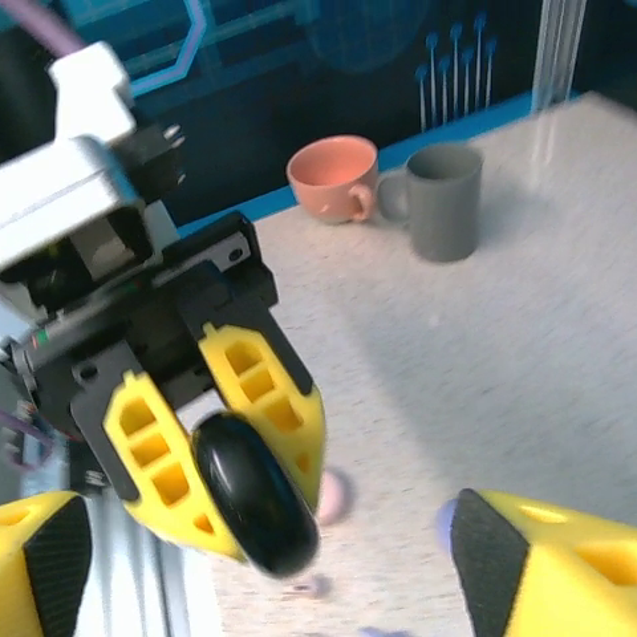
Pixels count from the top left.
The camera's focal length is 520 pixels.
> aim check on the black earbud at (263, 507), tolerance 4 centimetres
yes
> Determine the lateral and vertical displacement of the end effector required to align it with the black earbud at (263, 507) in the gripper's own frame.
0.2 centimetres to the left; 2.6 centimetres down
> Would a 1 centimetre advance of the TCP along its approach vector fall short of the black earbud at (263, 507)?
yes
